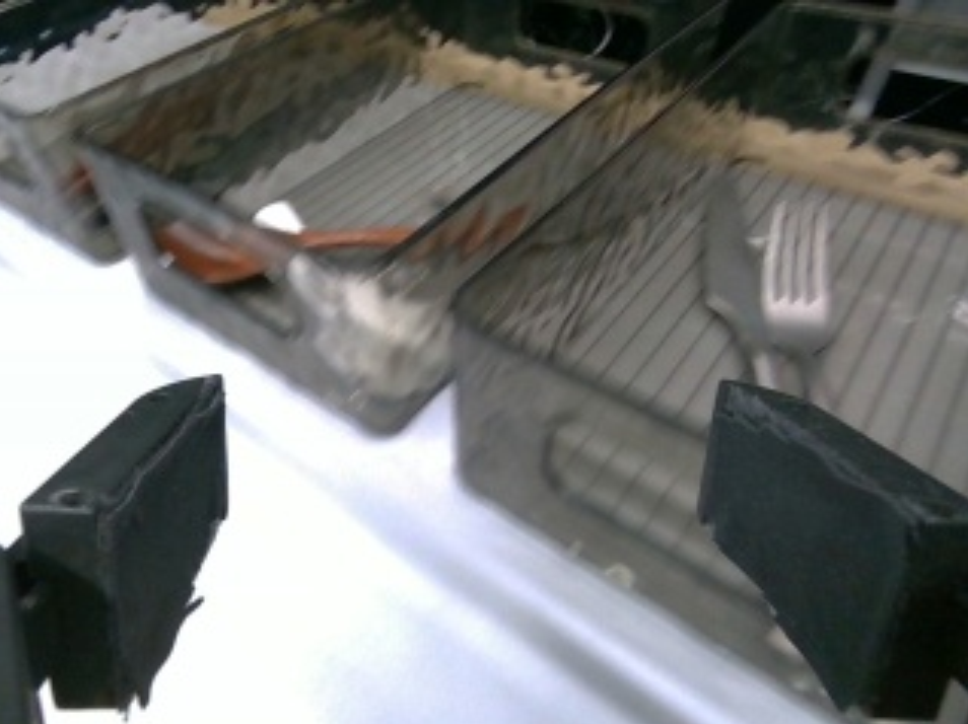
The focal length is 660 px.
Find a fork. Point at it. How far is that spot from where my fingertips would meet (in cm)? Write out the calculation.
Where the fingertips would meet: at (450, 416), depth ≈ 11.2 cm
Fork: at (796, 257), depth ≈ 27.9 cm
Forward = object depth − fingertip depth = 27.9 − 11.2 = 16.7 cm
Right of the fingertips ≈ 16.0 cm
Down from the fingertips ≈ -5.5 cm
Straight-line distance = √(forward² + right² + down²) = √(16.7² + 16.0² + (-5.5)²) = 23.8 cm
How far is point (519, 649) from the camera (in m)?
0.181
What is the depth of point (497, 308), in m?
0.189
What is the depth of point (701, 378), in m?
0.242
